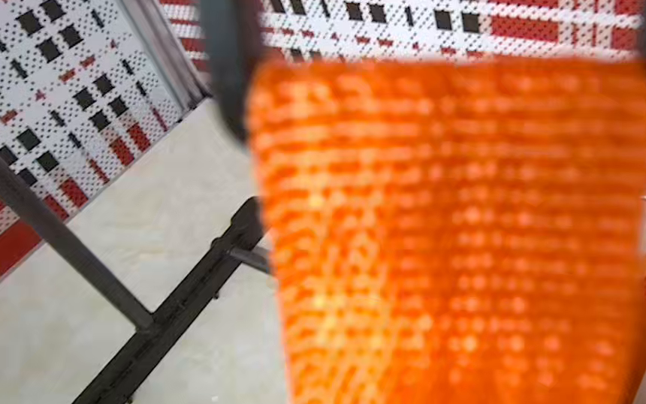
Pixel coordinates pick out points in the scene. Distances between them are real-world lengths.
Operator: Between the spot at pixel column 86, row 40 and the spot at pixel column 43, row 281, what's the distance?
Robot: Just about 0.293 m.
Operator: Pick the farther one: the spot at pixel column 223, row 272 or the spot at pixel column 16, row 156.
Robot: It's the spot at pixel column 16, row 156.
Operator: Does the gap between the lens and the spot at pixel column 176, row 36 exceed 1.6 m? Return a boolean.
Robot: False
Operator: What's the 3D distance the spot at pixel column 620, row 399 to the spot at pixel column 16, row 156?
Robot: 0.759 m
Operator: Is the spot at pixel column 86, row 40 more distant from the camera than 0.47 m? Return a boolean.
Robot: True
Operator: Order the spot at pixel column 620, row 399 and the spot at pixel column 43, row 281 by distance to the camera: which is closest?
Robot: The spot at pixel column 620, row 399 is closest.
